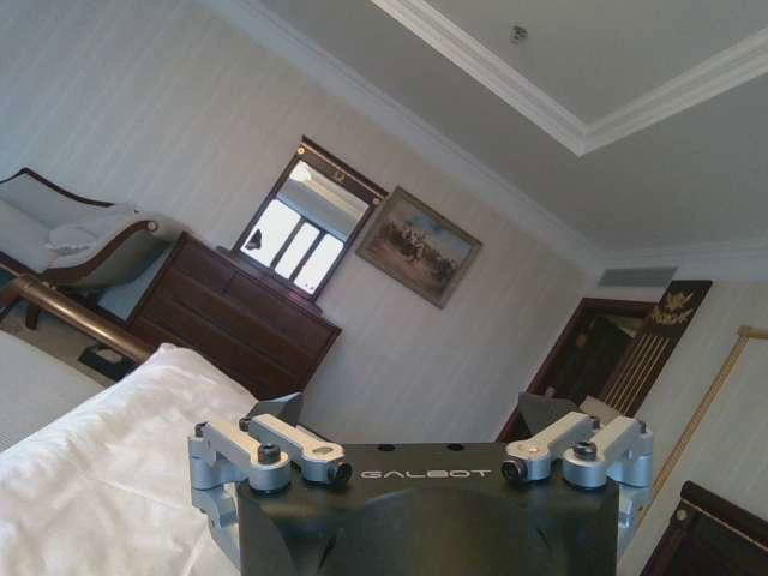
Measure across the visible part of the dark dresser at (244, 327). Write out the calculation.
Actual span ≈ 111.7 cm
Edge pixels: (154, 281), (317, 365)
Apparent span = sqrt((317 - 154)^2 + (365 - 281)^2) = 183 px
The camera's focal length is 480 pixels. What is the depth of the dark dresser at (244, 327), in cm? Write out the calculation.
Distance = focal length * actual span / apparent span = 480 * 111.7 / 183 = 293.0 cm
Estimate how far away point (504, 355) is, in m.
3.709
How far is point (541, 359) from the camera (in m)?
3.760
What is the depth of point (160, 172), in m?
3.247
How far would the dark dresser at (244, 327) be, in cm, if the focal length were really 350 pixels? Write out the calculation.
Distance = focal length * actual span / apparent span = 350 * 111.7 / 183 = 213.6 cm
